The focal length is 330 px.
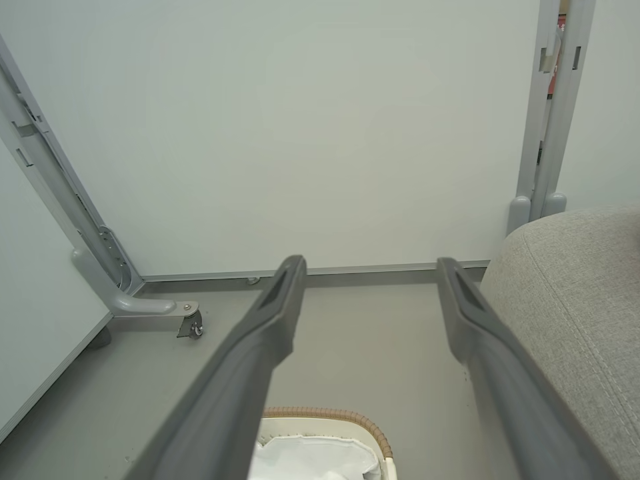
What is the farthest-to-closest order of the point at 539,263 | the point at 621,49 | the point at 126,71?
the point at 126,71 → the point at 621,49 → the point at 539,263

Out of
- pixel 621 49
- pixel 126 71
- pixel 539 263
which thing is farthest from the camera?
pixel 126 71

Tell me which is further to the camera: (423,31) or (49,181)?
(49,181)

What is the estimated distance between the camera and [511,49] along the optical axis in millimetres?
509

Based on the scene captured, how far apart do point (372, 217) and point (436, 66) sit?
0.968ft

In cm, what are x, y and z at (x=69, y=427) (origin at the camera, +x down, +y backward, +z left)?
(36.5, -66.3, 48.9)

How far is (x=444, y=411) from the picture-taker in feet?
1.68

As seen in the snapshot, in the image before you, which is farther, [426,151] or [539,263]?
[426,151]

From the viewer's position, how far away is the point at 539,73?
0.51 m

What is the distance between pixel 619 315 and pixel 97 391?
90.5 cm

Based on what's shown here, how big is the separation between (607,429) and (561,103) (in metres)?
0.53

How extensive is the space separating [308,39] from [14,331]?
0.70 meters

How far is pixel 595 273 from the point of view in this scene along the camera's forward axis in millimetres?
272

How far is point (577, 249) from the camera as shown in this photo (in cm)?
30.8

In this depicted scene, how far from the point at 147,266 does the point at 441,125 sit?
76.9 cm

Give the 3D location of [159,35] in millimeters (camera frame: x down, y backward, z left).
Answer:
(-339, -604, 264)

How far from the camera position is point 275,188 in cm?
71.7

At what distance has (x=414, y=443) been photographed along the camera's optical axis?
0.48 metres

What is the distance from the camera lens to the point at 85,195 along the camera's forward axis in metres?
0.80

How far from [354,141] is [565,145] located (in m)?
0.37

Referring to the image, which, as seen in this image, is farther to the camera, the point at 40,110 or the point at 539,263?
the point at 40,110

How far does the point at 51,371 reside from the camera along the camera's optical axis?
65.7 cm

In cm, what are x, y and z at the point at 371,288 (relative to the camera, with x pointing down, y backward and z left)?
(12.3, -83.5, -13.2)
